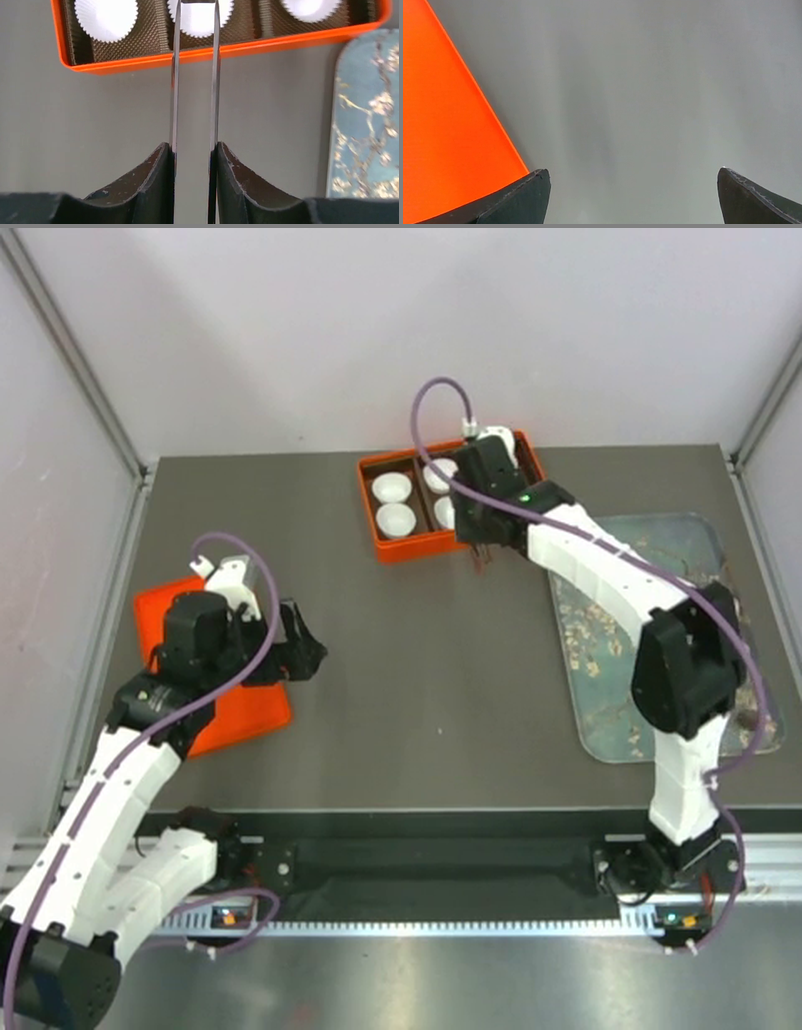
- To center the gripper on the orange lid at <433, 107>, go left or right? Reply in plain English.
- Left, as far as I can tell.
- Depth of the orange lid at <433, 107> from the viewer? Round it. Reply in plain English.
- The orange lid at <433, 107> sits about 10 inches away.
